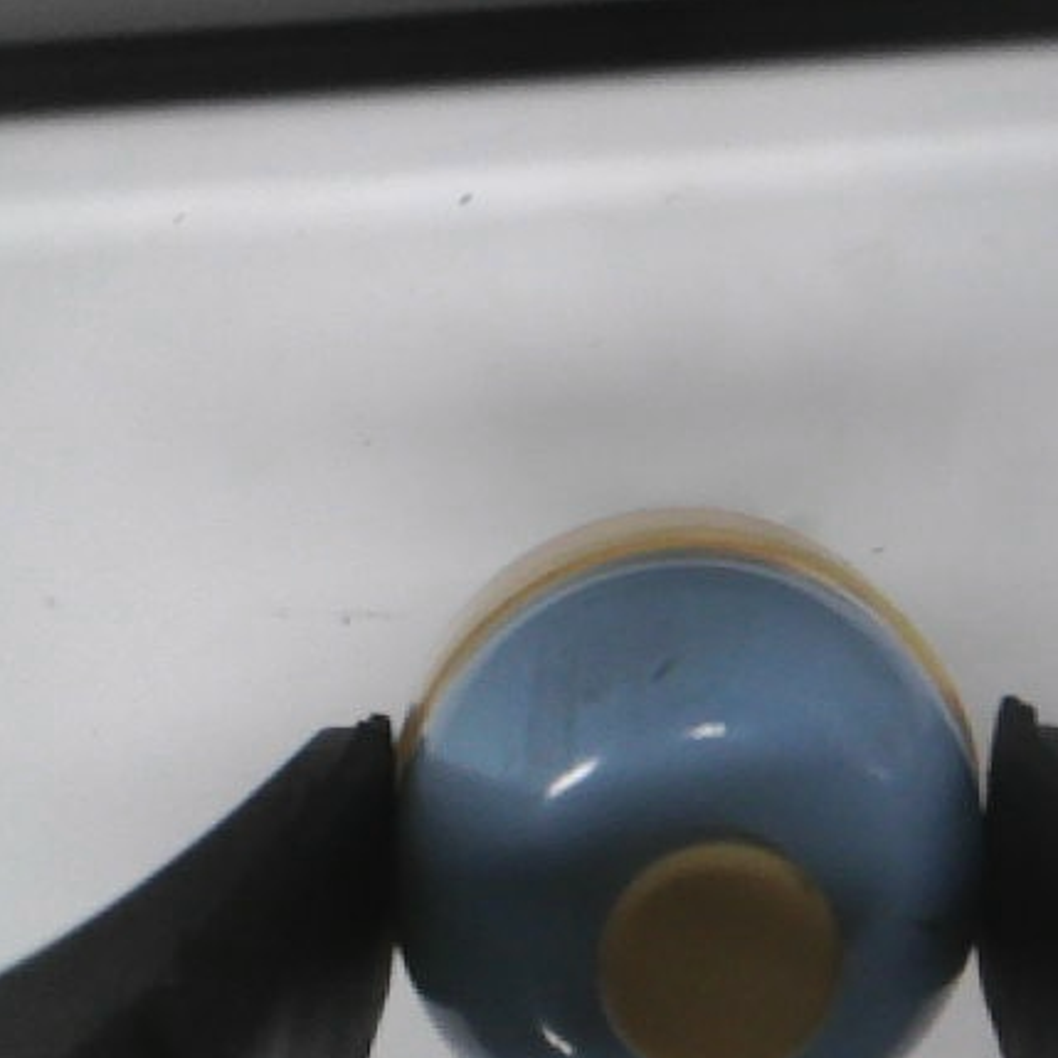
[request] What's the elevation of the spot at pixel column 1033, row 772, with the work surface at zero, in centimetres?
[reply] About 12.7 centimetres
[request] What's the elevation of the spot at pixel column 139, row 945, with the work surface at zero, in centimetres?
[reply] About 14.9 centimetres
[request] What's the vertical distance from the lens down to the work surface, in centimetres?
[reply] About 22.8 centimetres
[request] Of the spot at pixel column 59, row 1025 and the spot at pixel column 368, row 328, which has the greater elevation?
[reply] The spot at pixel column 59, row 1025
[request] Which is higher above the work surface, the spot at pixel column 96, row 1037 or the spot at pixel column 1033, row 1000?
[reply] The spot at pixel column 96, row 1037
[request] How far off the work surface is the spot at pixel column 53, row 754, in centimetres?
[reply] About 0.0 centimetres
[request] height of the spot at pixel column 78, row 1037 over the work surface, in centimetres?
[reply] About 15.9 centimetres
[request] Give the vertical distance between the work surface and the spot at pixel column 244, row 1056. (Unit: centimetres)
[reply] About 14.3 centimetres
